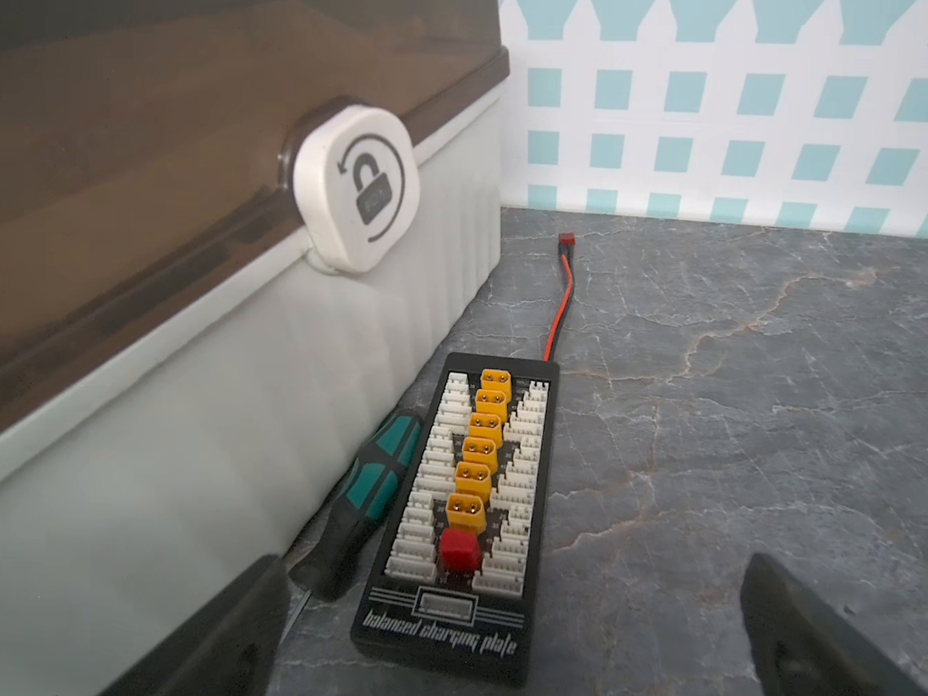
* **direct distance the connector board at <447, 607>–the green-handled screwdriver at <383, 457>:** 6.8 cm
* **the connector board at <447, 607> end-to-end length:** 14.1 cm
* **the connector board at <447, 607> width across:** 6.5 cm
